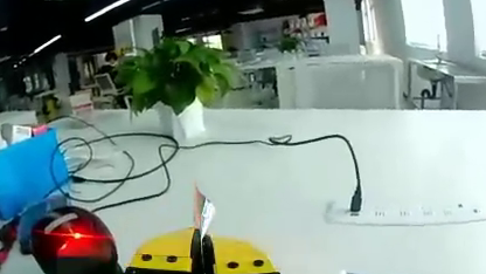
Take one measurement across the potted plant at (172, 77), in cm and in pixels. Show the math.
Real size ≈ 24.8 cm
Opposite edges: (136, 56), (211, 101)
Apparent size = √((211 − 136)² + (101 − 56)²) = 87 px
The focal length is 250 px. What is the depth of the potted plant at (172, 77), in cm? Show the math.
Distance from the camera = focal length × real size ÷ apparent size = 250 × 24.8 ÷ 87 = 71.3 cm
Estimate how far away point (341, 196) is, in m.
0.36
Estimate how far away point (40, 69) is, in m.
4.66
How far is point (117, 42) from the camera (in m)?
5.20
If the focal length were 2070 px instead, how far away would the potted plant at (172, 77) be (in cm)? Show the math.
Distance from the camera = focal length × real size ÷ apparent size = 2070 × 24.8 ÷ 87 = 590.1 cm
